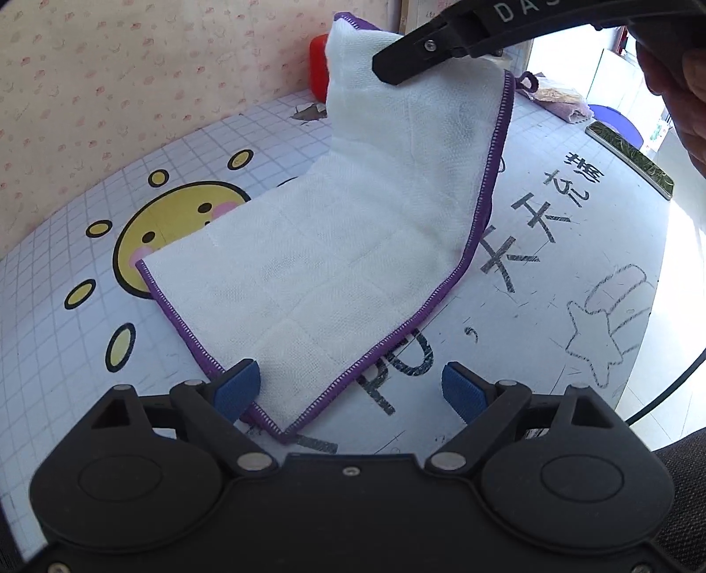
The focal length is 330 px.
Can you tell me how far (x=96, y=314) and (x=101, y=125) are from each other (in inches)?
7.75

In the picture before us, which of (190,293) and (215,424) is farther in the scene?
(190,293)

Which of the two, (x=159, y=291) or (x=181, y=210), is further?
(x=181, y=210)

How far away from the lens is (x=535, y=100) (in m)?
0.363

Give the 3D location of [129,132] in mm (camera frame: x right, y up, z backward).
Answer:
(-224, 159, -250)

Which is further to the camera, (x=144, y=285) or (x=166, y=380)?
(x=144, y=285)

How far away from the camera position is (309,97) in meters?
0.341

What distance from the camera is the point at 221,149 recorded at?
275 millimetres

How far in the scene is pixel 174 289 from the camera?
180 mm

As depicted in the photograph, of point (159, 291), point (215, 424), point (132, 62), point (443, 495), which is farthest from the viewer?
point (132, 62)

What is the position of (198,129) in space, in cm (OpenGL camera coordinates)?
(-16.9, 17.8, -30.6)

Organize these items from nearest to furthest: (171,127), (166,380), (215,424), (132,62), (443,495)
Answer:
1. (443,495)
2. (215,424)
3. (166,380)
4. (132,62)
5. (171,127)

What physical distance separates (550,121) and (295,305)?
1.352ft

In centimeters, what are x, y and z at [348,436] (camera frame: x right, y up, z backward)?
(-0.1, -6.7, -14.0)

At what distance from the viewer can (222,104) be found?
0.304 meters

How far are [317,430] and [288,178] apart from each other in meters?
0.187

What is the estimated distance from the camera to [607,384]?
149 millimetres

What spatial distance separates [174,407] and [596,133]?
532 mm

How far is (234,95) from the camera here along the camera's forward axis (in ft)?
0.995

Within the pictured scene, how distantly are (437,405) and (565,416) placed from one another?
85 millimetres

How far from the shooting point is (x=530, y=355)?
162 mm

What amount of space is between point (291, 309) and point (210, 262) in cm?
6.4

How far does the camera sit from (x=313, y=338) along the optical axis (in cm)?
16.7
